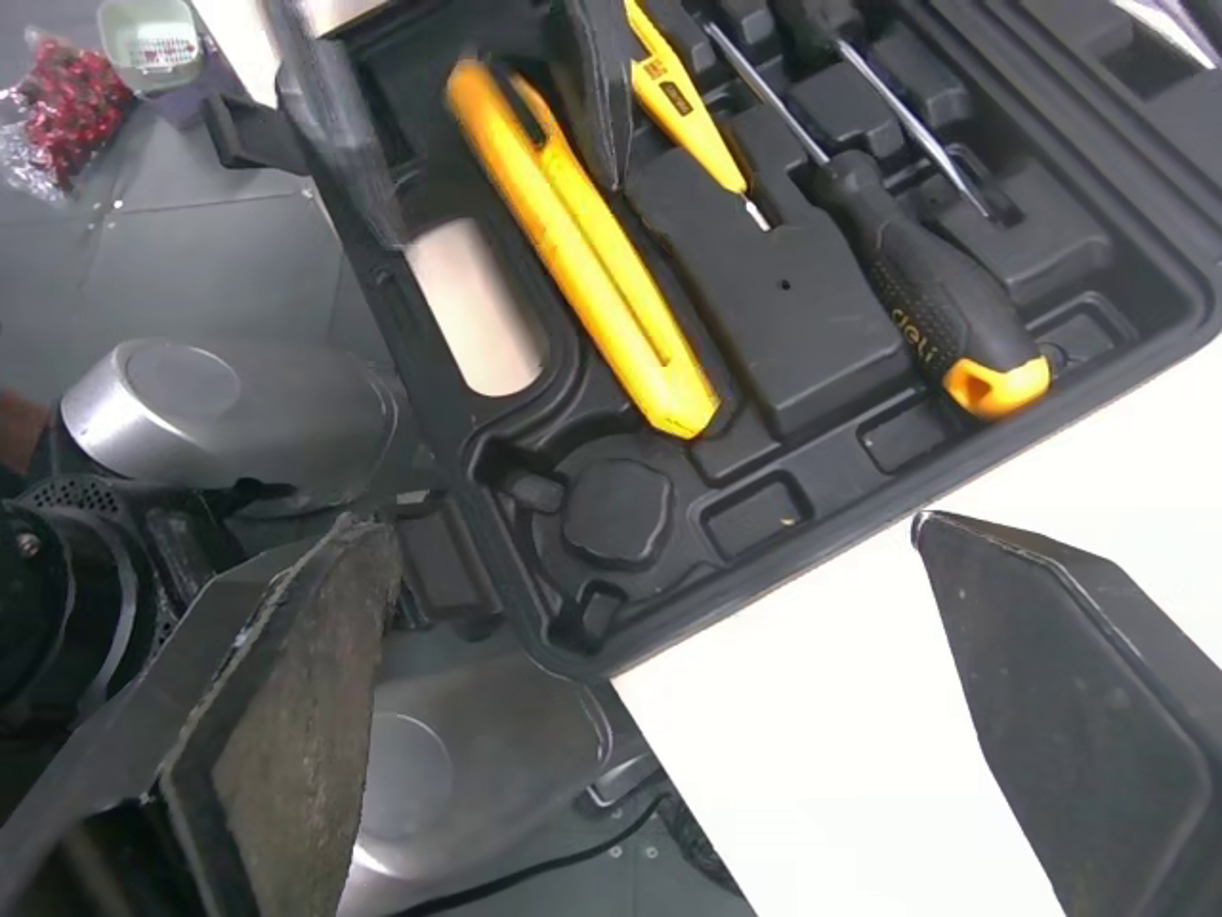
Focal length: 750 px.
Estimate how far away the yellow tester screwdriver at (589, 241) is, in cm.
21.0
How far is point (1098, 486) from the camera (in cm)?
19.4
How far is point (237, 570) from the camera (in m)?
0.076
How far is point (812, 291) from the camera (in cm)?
20.5
